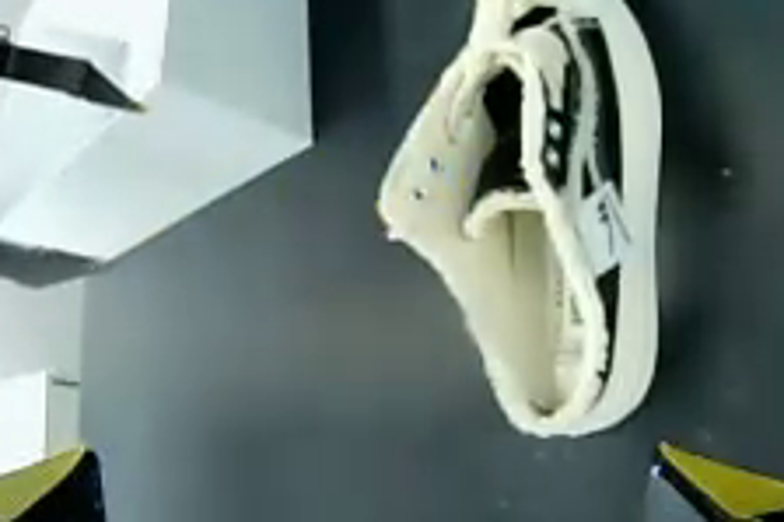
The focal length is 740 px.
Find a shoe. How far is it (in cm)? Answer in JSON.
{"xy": [540, 180], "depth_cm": 31.1}
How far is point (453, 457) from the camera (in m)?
0.411
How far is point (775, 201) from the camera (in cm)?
31.9
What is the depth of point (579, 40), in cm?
35.2
